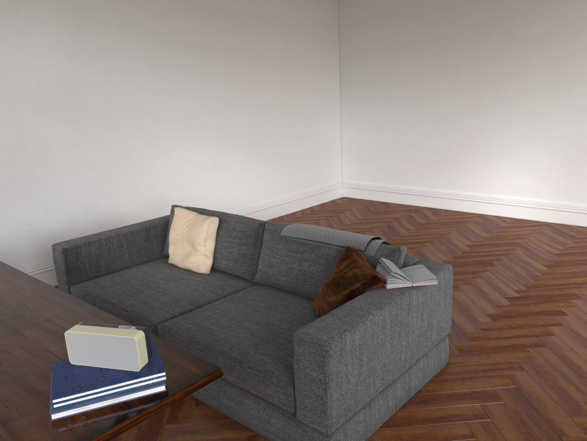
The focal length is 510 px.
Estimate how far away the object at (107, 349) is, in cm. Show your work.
Endpoints: (65, 343), (146, 349)
Real span ~ 27.7 cm
Span in the image = sqrt((146 - 65)**2 + (349 - 343)**2) = 81 px
Distance = focal length * real span / span in the image = 510 * 27.7 / 81 = 174.4 cm
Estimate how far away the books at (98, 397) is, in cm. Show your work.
Endpoints: (51, 405), (165, 381)
Real span ~ 39.4 cm
Span in the image = sqrt((165 - 51)**2 + (405 - 381)**2) = 116 px
Distance = focal length * real span / span in the image = 510 * 39.4 / 116 = 173.2 cm
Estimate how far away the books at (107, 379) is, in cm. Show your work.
Endpoints: (50, 387), (161, 358)
Real span ~ 38.4 cm
Span in the image = sqrt((161 - 50)**2 + (387 - 358)**2) = 115 px
Distance = focal length * real span / span in the image = 510 * 38.4 / 115 = 170.3 cm
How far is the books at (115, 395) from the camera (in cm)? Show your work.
Endpoints: (49, 410), (165, 386)
Real span ~ 39.7 cm
Span in the image = sqrt((165 - 49)**2 + (410 - 386)**2) = 118 px
Distance = focal length * real span / span in the image = 510 * 39.7 / 118 = 171.6 cm
